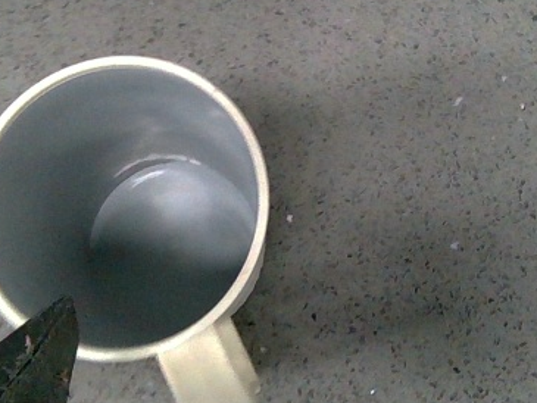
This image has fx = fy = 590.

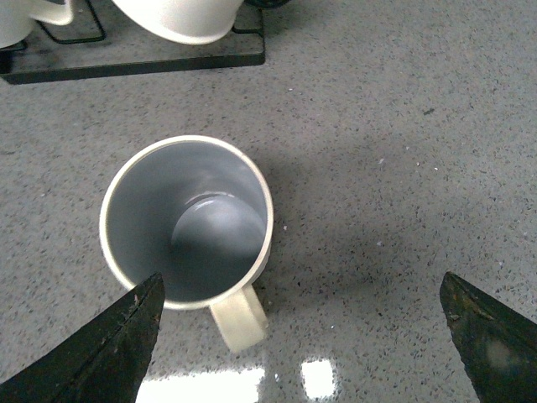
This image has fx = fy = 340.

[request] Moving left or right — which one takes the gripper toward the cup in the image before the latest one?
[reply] left
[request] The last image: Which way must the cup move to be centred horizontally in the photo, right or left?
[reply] right
